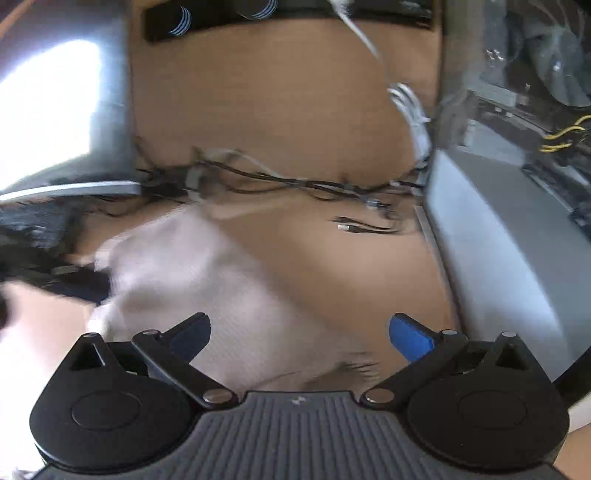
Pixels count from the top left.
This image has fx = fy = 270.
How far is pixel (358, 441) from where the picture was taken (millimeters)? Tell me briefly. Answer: The distance between the lens and pixel (358, 441) is 42 millimeters.
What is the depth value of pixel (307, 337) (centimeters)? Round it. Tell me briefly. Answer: Relative to the camera, pixel (307, 337) sits at a depth of 18 centimeters.
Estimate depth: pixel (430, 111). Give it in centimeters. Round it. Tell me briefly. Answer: From the viewpoint of this photo, pixel (430, 111) is 36 centimeters away.
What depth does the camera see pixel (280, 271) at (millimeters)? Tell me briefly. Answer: From the lens, pixel (280, 271) is about 277 millimeters away.
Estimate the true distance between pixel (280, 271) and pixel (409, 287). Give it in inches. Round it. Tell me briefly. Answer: Measured in 3D, the distance from pixel (280, 271) to pixel (409, 287) is 5 inches.
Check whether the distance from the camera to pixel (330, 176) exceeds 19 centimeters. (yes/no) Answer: Yes
